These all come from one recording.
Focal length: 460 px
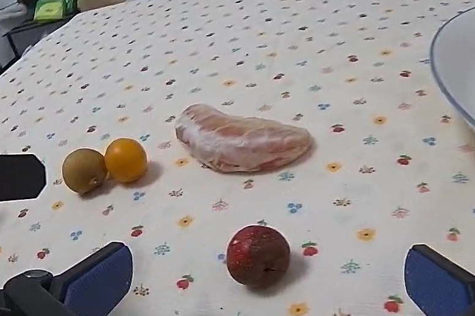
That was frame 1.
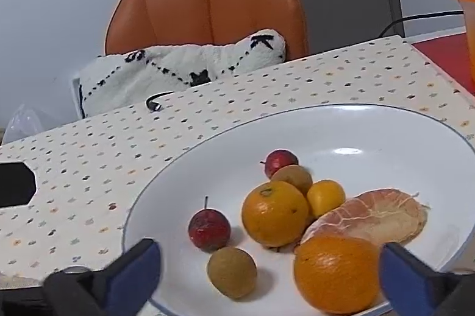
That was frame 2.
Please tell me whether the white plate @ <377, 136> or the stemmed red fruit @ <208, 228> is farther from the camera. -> white plate
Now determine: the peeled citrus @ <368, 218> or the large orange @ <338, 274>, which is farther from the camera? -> peeled citrus
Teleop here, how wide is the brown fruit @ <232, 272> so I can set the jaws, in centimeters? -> 2.9
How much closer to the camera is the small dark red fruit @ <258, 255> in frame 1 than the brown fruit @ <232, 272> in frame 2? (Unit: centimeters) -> 5.2
